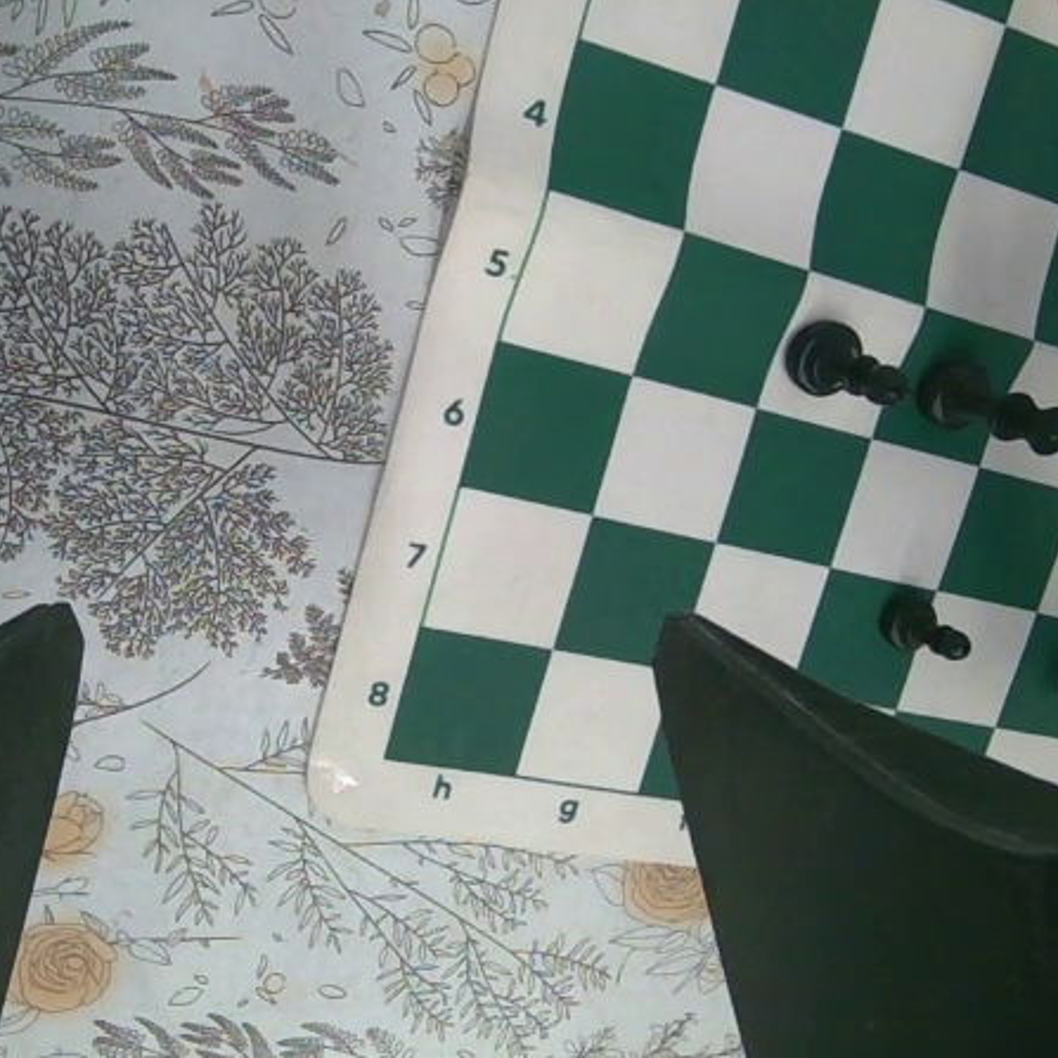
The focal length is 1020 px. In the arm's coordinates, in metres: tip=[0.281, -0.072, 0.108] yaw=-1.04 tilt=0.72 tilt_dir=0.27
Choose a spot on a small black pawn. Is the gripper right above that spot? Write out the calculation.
Small black pawn: at (829, 370)
Where the gripper would land: (283, 503)
Gap right in the image: about 0.140 m
Gap up in the image: about 0.031 m
Image right, in the arm's axes = (cos(yaw), sin(yaw)) = (cos(-1.04), sin(-1.04)) = (0.506, -0.862)
Image up, in the arm's axes = (-sin(yaw), cos(yaw)) = (0.862, 0.506)
Move = gap right * image right + gap up * image up = 0.140 * (0.506, -0.862) + 0.031 * (0.862, 0.506) = (0.098, -0.105) m
New position = tip + move = (0.281, -0.072) + (0.098, -0.105) = (0.379, -0.177) m
Length of the move = sqrt(0.098^2 + (-0.105)^2) = 0.144 m
Lined up (within 0.02 m)? 0.144 >= 0.02, so no
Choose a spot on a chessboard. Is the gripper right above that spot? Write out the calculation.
Chessboard: at (810, 117)
Where the gripper would land: (283, 503)
Gap right in the image: about 0.134 m
Gap up in the image: about 0.093 m
Image right, in the arm's axes = (cos(yaw), sin(yaw)) = (cos(-1.04), sin(-1.04)) = (0.506, -0.862)
Image up, in the arm's axes = (-sin(yaw), cos(yaw)) = (0.862, 0.506)
Move = gap right * image right + gap up * image up = 0.134 * (0.506, -0.862) + 0.093 * (0.862, 0.506) = (0.148, -0.068) m
New position = tip + move = (0.281, -0.072) + (0.148, -0.068) = (0.429, -0.140) m
Length of the move = sqrt(0.148^2 + (-0.068)^2) = 0.163 m
Lined up (within 0.02 m)? 0.163 >= 0.02, so no
